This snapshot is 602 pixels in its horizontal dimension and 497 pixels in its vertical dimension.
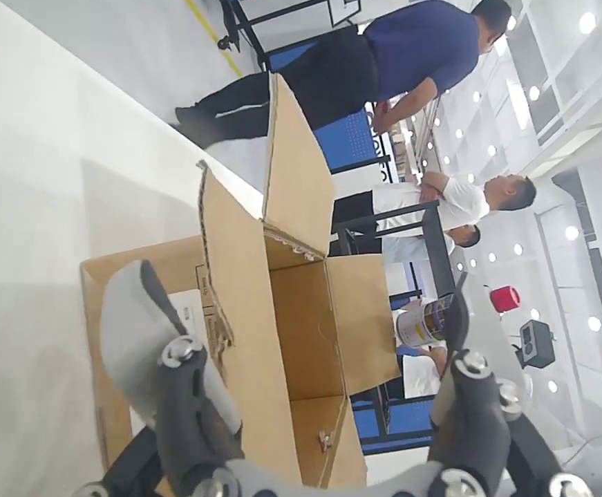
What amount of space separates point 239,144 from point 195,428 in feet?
8.54

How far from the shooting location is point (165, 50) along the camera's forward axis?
176.4 centimetres

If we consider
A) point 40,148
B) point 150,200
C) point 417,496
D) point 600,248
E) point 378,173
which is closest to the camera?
point 417,496

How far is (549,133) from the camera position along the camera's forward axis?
188.00 inches

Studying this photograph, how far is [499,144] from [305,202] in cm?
649.8

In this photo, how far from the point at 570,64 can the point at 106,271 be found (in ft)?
20.11

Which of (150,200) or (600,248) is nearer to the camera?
(150,200)

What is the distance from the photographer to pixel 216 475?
61 mm

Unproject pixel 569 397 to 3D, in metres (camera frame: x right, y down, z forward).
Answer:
(4.660, 2.571, 4.999)

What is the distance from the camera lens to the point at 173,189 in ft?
1.46

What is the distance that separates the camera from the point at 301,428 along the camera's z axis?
1.429ft

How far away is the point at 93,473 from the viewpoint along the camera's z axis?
0.24m

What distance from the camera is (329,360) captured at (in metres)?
0.52

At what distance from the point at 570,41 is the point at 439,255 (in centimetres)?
502.3

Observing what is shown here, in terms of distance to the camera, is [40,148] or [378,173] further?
[378,173]

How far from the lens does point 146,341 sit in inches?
3.51

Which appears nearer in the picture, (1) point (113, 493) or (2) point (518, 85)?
(1) point (113, 493)

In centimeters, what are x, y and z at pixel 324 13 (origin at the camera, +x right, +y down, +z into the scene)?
(22.1, -221.5, 320.0)

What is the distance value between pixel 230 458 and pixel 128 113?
1.374 feet

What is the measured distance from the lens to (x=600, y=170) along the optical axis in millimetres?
4580

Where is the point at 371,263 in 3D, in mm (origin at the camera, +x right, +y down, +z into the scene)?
(124, 25, 578)

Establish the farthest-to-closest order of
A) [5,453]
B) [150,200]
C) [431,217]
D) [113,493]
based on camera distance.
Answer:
[431,217] > [150,200] > [5,453] > [113,493]

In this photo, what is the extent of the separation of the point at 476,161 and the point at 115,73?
5893 millimetres
